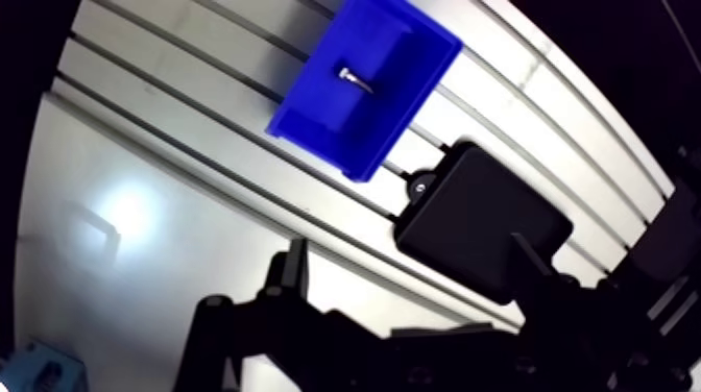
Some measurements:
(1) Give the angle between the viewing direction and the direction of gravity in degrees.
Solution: 23°
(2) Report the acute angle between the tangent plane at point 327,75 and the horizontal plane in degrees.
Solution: 3°
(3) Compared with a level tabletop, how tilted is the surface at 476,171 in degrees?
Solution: 3°
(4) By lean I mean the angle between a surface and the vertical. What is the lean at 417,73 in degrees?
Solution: 8°
